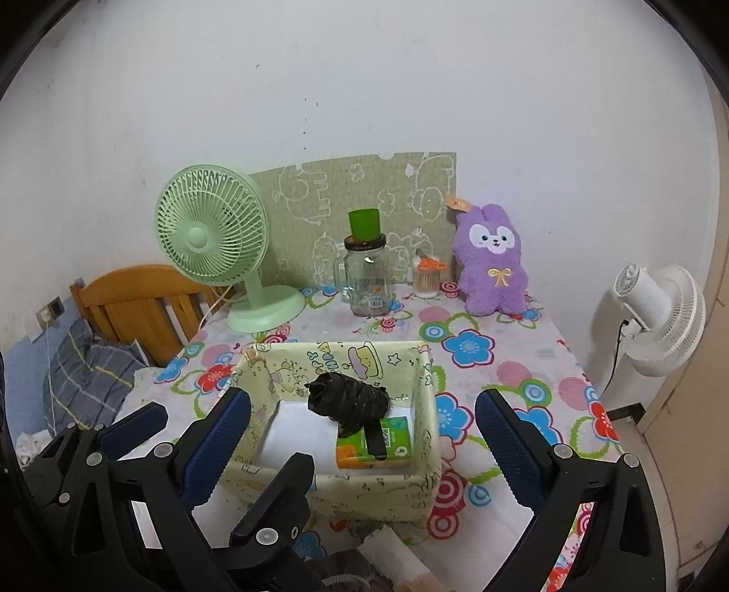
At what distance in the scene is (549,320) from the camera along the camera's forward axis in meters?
0.432

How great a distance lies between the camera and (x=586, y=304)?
586mm

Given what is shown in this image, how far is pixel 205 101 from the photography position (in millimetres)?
432

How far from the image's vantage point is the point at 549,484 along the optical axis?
0.180 ft

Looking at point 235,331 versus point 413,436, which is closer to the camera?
point 413,436

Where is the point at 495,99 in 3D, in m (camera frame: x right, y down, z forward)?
(0.265, -0.426, 0.392)

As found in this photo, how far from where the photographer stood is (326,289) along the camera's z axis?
0.632 meters

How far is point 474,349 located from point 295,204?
0.458 m

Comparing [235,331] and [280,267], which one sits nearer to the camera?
[235,331]

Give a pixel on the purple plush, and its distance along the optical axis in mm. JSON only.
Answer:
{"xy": [494, 264], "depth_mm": 449}

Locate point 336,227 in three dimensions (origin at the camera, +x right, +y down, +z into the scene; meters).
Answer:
(-0.054, -0.183, 0.582)

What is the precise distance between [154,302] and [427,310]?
80.6 centimetres

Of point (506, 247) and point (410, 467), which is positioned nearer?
point (410, 467)

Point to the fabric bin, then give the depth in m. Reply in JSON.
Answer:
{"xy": [364, 493], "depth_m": 0.159}

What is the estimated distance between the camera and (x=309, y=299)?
1.967 feet

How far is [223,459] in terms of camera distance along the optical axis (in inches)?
3.18

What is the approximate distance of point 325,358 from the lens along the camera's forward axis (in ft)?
0.961

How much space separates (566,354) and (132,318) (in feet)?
4.002

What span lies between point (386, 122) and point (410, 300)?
36.2 cm
